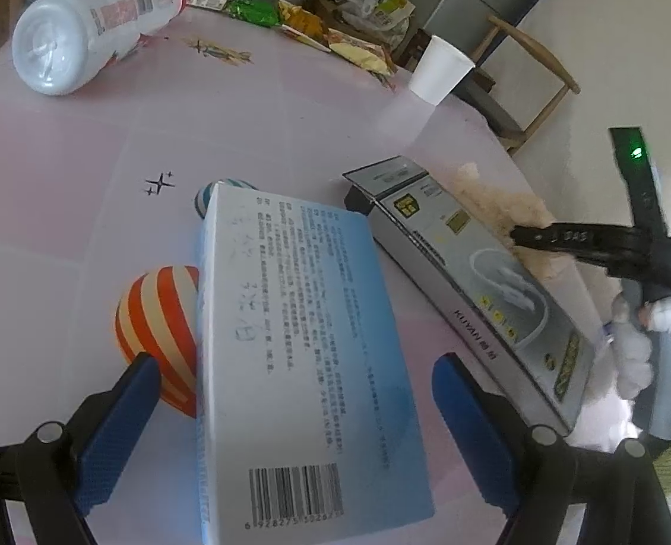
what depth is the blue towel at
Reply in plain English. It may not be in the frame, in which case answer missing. missing
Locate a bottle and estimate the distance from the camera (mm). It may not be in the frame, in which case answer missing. <84, 32>, 126 millimetres
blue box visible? yes
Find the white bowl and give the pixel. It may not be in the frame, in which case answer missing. missing
